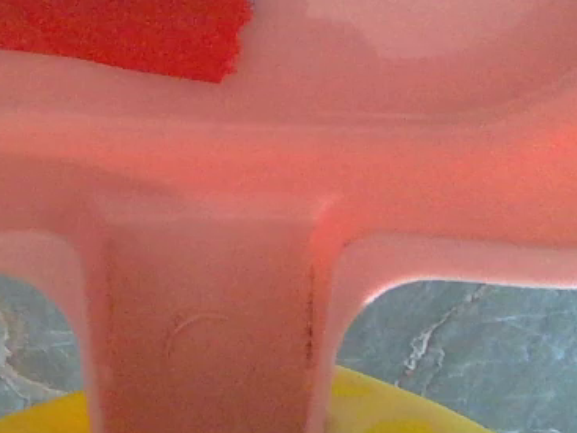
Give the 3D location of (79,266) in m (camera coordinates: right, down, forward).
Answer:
(-0.019, 0.005, 0.056)

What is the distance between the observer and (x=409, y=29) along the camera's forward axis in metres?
0.082

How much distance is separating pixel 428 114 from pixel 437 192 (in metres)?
0.017

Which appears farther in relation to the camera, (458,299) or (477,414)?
(477,414)

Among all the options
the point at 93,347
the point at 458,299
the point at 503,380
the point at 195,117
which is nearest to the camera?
the point at 93,347

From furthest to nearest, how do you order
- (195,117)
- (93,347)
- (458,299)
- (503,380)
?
(503,380) → (458,299) → (195,117) → (93,347)

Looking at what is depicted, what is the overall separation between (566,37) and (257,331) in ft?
0.184

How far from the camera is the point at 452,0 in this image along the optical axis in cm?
8.1

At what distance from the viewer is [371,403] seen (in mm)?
79

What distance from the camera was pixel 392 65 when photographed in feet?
0.273

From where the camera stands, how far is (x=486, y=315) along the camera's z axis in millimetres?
161

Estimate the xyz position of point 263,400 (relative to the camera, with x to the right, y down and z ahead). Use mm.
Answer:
(-3, 19, 66)

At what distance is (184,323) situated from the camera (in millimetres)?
62

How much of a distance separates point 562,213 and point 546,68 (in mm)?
25

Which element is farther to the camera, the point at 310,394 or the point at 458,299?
the point at 458,299

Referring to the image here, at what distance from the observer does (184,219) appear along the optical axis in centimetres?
5.9

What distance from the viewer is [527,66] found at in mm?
85

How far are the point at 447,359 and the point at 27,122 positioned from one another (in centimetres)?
12.8

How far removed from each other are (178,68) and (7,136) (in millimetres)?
24

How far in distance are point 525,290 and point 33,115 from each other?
123 mm

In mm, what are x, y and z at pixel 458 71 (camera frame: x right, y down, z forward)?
(22, -19, 84)

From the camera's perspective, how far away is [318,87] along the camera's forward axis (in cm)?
8.3

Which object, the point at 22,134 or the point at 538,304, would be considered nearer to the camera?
the point at 22,134
